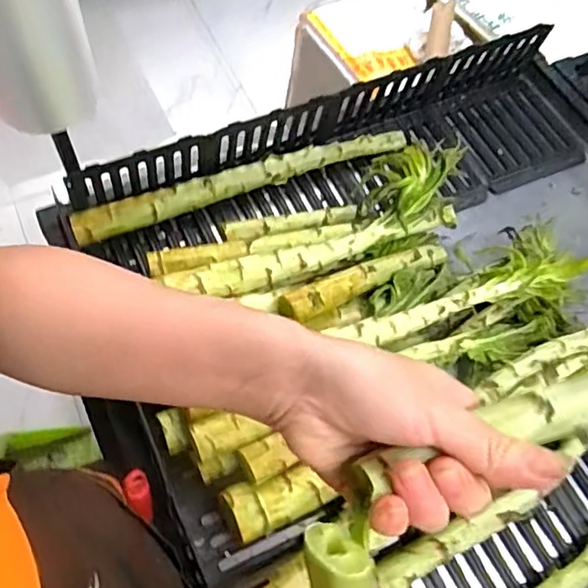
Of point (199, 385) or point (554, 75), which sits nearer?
point (199, 385)

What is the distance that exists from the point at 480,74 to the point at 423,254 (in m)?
0.350

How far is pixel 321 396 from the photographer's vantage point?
0.904 ft

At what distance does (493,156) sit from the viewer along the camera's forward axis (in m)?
0.869

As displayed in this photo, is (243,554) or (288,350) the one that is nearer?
(288,350)

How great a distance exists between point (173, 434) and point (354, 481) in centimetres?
34.9

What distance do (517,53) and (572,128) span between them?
14.1 cm

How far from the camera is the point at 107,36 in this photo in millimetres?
1824

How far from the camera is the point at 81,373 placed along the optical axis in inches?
13.11

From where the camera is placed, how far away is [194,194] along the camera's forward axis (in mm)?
735

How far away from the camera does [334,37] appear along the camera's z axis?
1202 millimetres

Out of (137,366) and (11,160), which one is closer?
(137,366)

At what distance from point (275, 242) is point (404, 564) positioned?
37.0 cm

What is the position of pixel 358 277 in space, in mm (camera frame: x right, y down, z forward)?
(72, -20, 685)

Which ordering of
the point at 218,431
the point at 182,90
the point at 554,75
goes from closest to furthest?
the point at 218,431, the point at 554,75, the point at 182,90

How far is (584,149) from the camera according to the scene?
2.930 feet

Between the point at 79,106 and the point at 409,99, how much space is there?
47.6 centimetres

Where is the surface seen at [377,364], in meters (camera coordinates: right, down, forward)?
(0.038, 0.033, 0.279)

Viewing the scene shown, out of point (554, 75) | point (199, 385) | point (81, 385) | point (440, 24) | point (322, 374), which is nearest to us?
point (322, 374)

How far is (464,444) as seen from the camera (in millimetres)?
265

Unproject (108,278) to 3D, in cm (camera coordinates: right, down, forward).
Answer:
(-10.8, -0.9, 32.4)

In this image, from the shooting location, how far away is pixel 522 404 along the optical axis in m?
0.292

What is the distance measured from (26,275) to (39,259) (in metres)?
0.014
